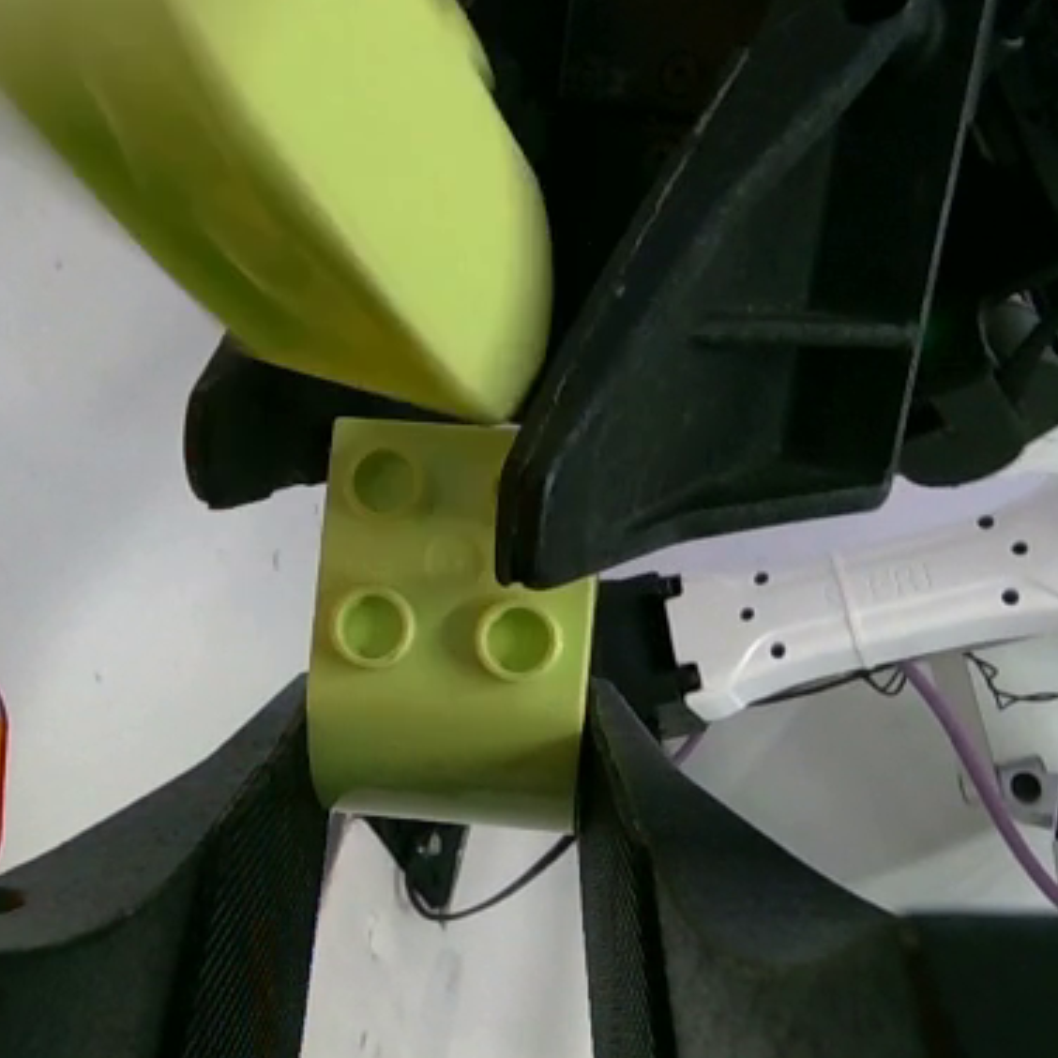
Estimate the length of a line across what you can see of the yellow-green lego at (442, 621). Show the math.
Actual size ≈ 3.0 cm
Edge pixels: (317, 610), (589, 635)
Apparent size = √((589 - 317)² + (635 - 610)²) = 273 px
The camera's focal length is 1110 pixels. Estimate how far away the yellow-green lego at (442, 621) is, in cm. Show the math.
Depth = focal length · actual size / apparent size = 1110 · 3.0 / 273 = 12.2 cm
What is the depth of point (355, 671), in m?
0.121
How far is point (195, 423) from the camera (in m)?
0.119
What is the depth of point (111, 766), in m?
0.377
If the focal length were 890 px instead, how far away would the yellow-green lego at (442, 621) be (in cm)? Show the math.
Depth = focal length · actual size / apparent size = 890 · 3.0 / 273 = 9.8 cm
